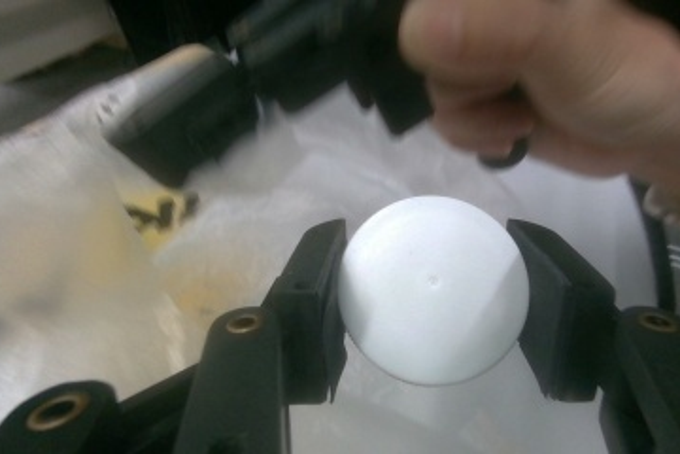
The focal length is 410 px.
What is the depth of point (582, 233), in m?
0.330
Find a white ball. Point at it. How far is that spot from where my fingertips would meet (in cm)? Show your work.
Where the fingertips would meet: pixel (422, 254), depth ≈ 11.4 cm
White ball: pixel (433, 269), depth ≈ 7.5 cm
Forward = object depth - fingertip depth = 7.5 - 11.4 = -3.9 cm
Right of the fingertips ≈ -0.1 cm
Down from the fingertips ≈ 0.0 cm
Distance = √(forward² + right² + down²) = √((-3.9)² + (-0.1)² + 0.0²) = 3.9 cm
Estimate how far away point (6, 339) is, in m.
0.229
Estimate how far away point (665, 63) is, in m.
0.126
